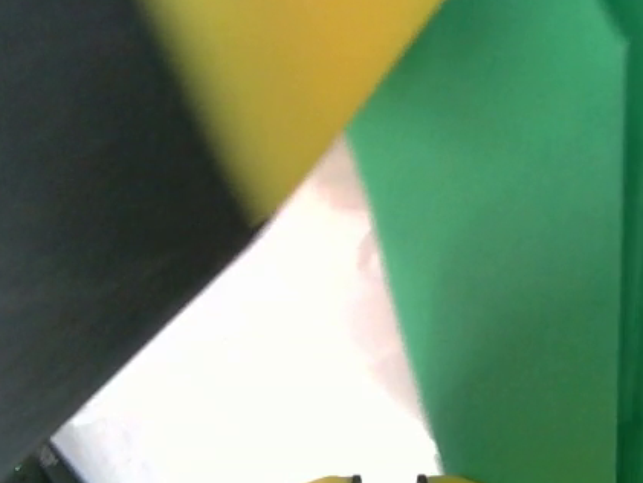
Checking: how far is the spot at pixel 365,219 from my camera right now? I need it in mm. Depth: 101 mm.
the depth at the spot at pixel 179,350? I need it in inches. Close to 7.0 in.
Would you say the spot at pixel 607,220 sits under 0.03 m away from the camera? no
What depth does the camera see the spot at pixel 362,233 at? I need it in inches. The depth is 4.1 in.
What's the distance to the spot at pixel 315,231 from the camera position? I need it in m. Close to 0.113 m.
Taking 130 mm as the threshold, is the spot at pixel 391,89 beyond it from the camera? no
